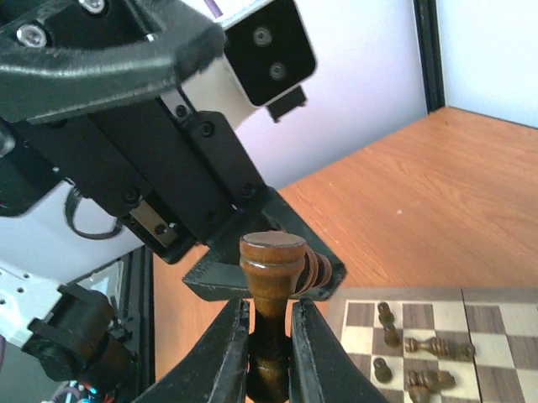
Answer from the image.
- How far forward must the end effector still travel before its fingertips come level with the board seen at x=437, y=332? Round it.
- about 6 inches
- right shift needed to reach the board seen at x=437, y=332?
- yes
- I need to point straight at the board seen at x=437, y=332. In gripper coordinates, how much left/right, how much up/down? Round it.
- right by 6 inches; down by 7 inches
